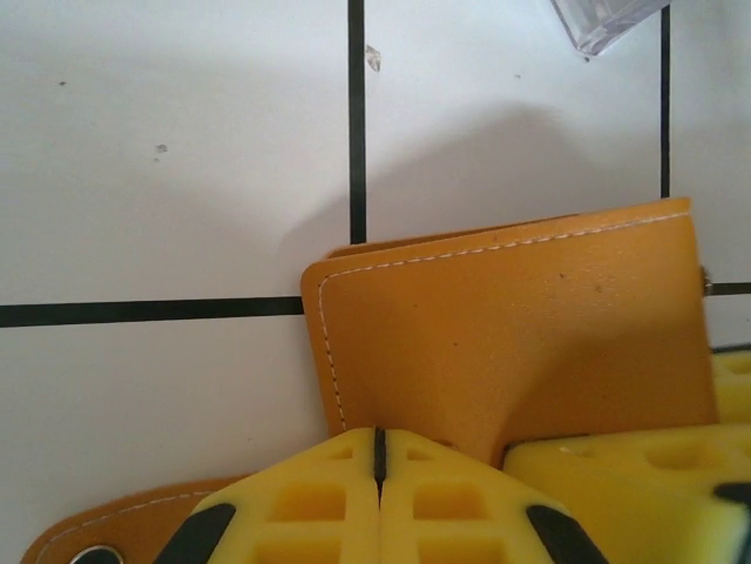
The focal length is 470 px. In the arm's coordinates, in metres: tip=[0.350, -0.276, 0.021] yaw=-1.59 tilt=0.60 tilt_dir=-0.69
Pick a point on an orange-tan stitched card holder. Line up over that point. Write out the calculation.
Orange-tan stitched card holder: at (481, 340)
Spot straight below the gripper: (355, 433)
Offset right in the image ~ 0.016 m
Offset up in the image ~ 0.023 m
Image right, in the arm's axes = (cos(yaw), sin(yaw)) = (cos(-1.59), sin(-1.59)) = (-0.019, -1.000)
Image up, in the arm's axes = (-sin(yaw), cos(yaw)) = (1.000, -0.019)
Move = offset right * image right + offset up * image up = 0.016 * (-0.019, -1.000) + 0.023 * (1.000, -0.019) = (0.023, -0.016) m
Goal = tip + move = (0.350, -0.276) + (0.023, -0.016) = (0.373, -0.292) m
Length of the move = sqrt(0.023**2 + (-0.016)**2) = 0.028 m
Lined up before moving (within 0.02 m)? 0.028 >= 0.02, so no
